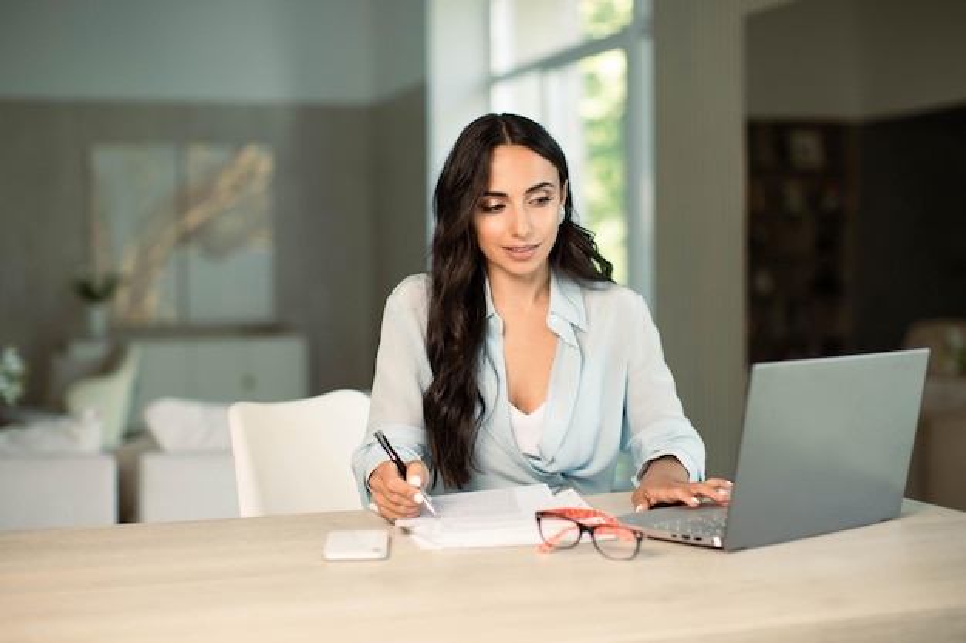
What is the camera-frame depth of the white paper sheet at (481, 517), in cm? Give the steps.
Edges: (395, 525), (590, 506)
Real size across the line of sight ≈ 27.8 cm
Size in the image = √((590 - 395)² + (525 - 506)²) = 196 px
Focal length ≈ 1240 px
Distance from the camera = focal length · real size / size in the image = 1240 · 27.8 / 196 = 175.9 cm
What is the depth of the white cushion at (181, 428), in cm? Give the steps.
Edges: (143, 423), (228, 423)
Real size across the line of sight ≈ 28.9 cm
Size in the image = 228 - 143 = 85 px
Distance from the camera = focal length · real size / size in the image = 1240 · 28.9 / 85 = 421.6 cm
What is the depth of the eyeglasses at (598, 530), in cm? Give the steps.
Edges: (536, 523), (644, 537)
Real size across the line of sight ≈ 14.7 cm
Size in the image = √((644 - 536)² + (537 - 523)²) = 109 px
Distance from the camera = focal length · real size / size in the image = 1240 · 14.7 / 109 = 167.2 cm
